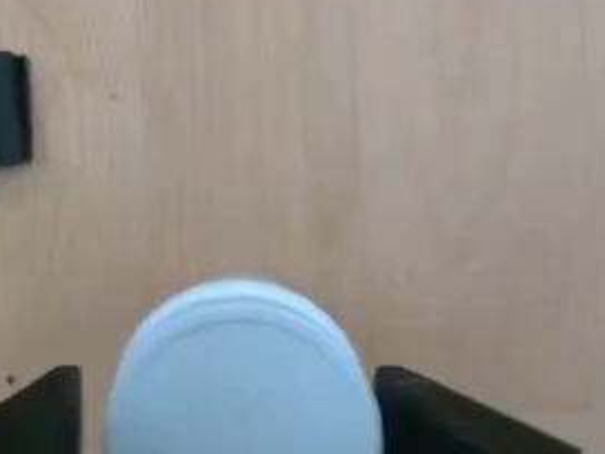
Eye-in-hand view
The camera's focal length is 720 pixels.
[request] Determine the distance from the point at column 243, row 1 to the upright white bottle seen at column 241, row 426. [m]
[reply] 0.115 m.
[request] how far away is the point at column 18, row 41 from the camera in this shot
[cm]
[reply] 16.7 cm.
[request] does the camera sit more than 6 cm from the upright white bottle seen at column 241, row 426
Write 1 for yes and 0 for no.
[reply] 1
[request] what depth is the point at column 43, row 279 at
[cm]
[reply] 16.9 cm.
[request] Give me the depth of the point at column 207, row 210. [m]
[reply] 0.172 m.
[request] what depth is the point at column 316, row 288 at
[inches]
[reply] 6.9 in.
